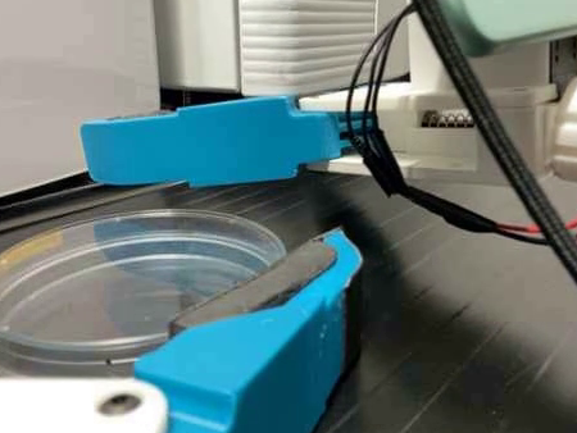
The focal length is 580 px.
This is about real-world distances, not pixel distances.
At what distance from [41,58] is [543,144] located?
269 millimetres

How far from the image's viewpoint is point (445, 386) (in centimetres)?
17.5

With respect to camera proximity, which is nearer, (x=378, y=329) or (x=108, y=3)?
(x=378, y=329)

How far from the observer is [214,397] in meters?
0.076

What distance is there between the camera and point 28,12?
310 mm

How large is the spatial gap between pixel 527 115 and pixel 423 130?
0.043 m

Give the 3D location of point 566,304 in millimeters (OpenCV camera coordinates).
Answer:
(108, 34, 222)

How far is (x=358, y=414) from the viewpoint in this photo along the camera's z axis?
0.163 metres

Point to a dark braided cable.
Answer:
(537, 213)

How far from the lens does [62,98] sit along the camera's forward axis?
34.1 centimetres

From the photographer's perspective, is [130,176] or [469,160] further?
[130,176]

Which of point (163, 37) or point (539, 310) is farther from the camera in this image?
point (163, 37)

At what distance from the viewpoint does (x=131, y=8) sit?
0.365 meters

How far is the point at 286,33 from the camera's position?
37.9 cm

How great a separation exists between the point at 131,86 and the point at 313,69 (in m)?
0.126

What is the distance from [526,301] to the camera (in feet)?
0.734

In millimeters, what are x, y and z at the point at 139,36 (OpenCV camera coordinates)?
(-97, -117, 376)

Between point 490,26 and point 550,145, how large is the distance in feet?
0.234
